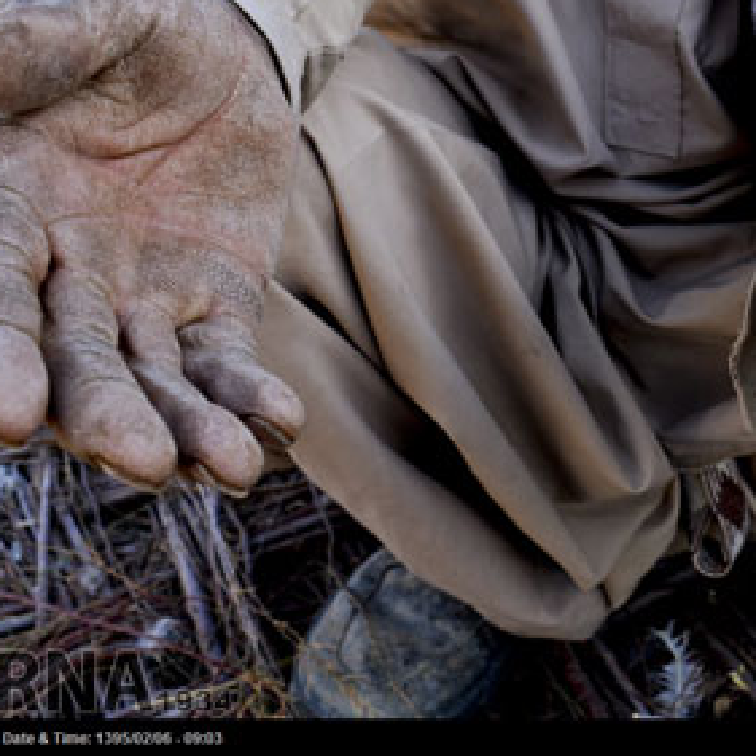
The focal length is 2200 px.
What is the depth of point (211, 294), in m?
0.81
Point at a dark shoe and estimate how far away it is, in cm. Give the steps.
Position in the image: (396, 652)
Endpoints: (297, 655), (509, 649)
Size in pixels = √((509 - 297)² + (655 - 649)²) = 212 px
True size ≈ 10.0 cm
Distance = focal length × true size / size in pixels = 2200 × 10.0 / 212 = 103.8 cm
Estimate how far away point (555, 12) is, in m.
1.02
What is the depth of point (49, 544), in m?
1.09
